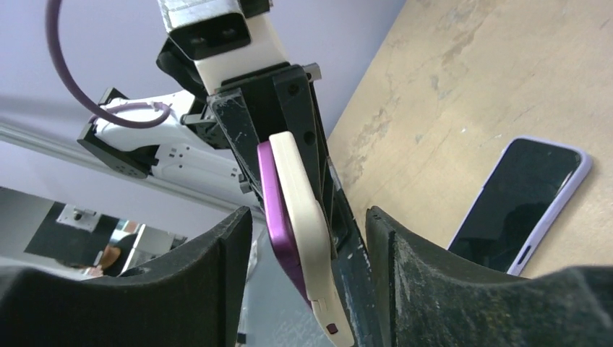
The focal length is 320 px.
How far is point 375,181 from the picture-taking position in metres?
0.544

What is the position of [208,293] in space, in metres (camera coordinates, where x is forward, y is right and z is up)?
(0.084, -0.028, -0.031)

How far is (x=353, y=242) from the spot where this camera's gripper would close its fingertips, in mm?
400

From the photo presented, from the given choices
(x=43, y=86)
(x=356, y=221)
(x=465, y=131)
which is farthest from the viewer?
(x=43, y=86)

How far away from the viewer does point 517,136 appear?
30.7 centimetres

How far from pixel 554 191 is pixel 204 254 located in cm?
28.7

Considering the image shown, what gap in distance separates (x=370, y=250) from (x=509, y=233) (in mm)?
212

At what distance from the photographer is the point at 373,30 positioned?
0.724 m

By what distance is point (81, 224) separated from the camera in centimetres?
116.9

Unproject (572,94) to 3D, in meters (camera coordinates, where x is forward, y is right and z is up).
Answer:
(0.283, 0.238, 0.077)

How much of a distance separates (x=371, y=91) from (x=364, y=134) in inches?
4.30

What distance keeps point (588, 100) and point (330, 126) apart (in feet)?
2.005

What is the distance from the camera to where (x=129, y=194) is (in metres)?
1.030

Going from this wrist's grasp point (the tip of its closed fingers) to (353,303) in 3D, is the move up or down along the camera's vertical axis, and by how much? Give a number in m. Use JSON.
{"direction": "down", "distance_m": 0.172}

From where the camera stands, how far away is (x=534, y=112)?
1.024ft

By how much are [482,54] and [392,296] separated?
41.8 centimetres

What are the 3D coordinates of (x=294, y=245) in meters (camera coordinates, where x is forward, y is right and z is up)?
(0.118, -0.007, -0.025)

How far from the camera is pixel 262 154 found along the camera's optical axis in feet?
0.484

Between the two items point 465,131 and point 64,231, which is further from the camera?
point 64,231

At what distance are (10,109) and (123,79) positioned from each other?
28.5 cm

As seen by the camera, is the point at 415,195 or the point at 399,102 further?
the point at 399,102

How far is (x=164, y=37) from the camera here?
67.9cm

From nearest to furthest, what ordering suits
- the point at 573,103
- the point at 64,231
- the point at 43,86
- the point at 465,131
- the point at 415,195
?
1. the point at 573,103
2. the point at 465,131
3. the point at 415,195
4. the point at 43,86
5. the point at 64,231

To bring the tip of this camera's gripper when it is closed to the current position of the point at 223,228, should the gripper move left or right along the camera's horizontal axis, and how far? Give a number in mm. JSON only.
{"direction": "left", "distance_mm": 29}

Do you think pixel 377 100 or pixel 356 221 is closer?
pixel 356 221

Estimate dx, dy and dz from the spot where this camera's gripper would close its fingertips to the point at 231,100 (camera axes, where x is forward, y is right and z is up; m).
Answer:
(0.048, -0.049, 0.065)

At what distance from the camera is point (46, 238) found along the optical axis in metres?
1.108
